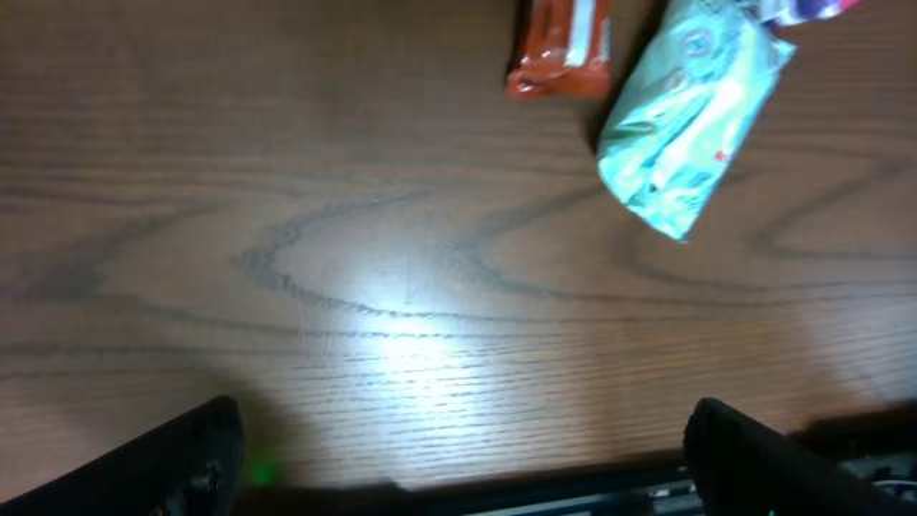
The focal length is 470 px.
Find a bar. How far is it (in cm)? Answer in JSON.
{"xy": [562, 45], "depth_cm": 22.1}
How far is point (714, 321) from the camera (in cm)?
30.7
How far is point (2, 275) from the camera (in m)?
0.230
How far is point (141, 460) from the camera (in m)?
0.069
